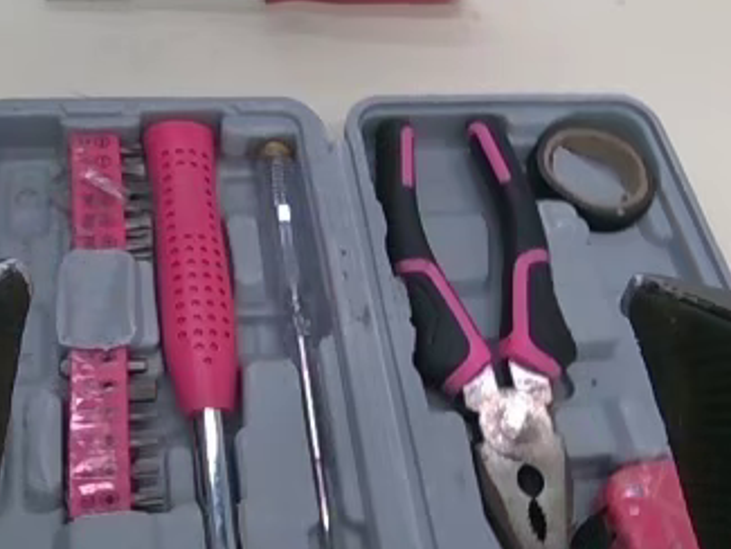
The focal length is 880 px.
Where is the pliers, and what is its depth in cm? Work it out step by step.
Position in the image: (522, 473)
Edges: (419, 371), (567, 330)
Size in the image = √((567 - 419)² + (371 - 330)²) = 154 px
Real size ≈ 4.7 cm
Distance from the camera = focal length · real size / size in the image = 880 · 4.7 / 154 = 26.9 cm
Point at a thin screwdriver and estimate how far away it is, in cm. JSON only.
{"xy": [277, 158], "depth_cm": 29.4}
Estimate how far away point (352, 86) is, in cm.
33.9
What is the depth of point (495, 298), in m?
0.281
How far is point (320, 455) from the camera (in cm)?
24.2
